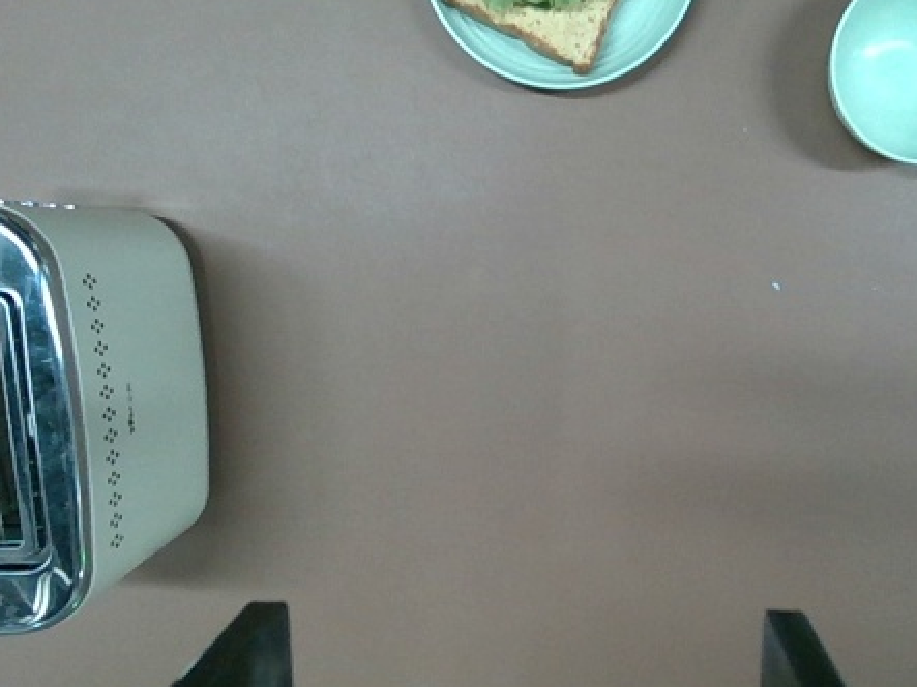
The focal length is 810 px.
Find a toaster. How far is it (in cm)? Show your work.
Location: (58, 423)
Opposite edges: (58, 205), (58, 619)
Size in pixels = 619 − 205 = 414 px
True size ≈ 24.7 cm
Distance = focal length × true size / size in pixels = 810 × 24.7 / 414 = 48.3 cm
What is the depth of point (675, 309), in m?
0.611
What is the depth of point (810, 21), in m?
0.584
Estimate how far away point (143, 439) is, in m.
0.513
